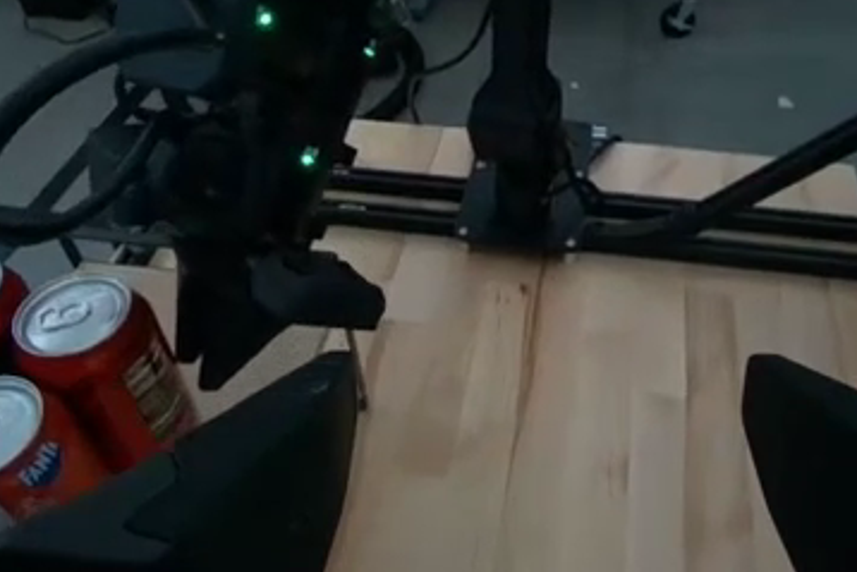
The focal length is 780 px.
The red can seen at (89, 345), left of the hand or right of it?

left

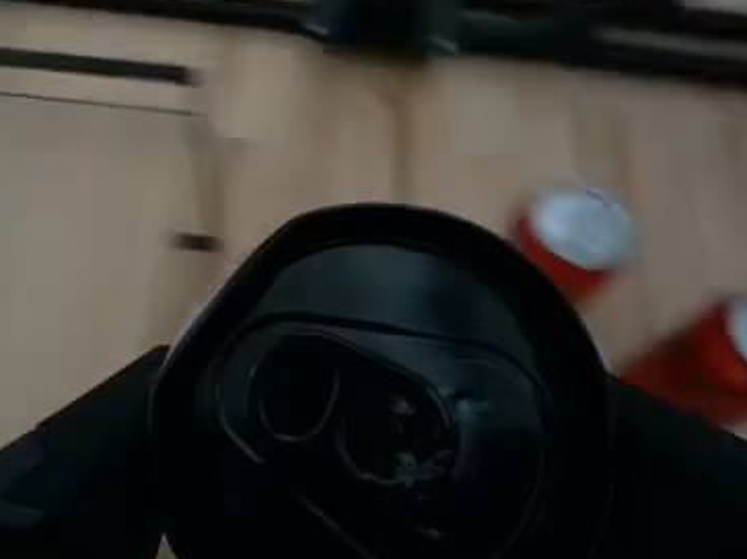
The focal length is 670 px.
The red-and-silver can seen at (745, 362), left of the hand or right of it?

right

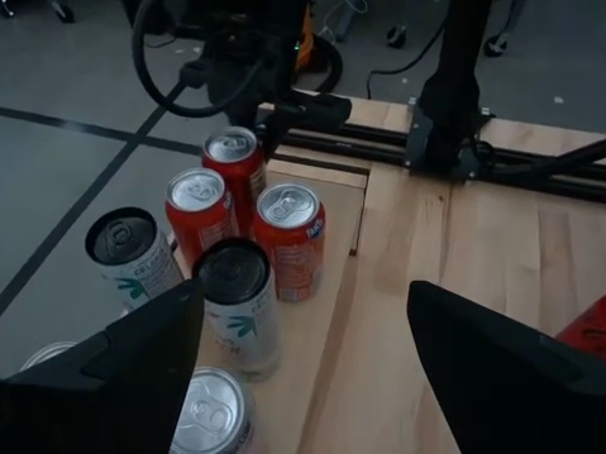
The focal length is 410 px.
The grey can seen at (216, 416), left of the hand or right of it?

left

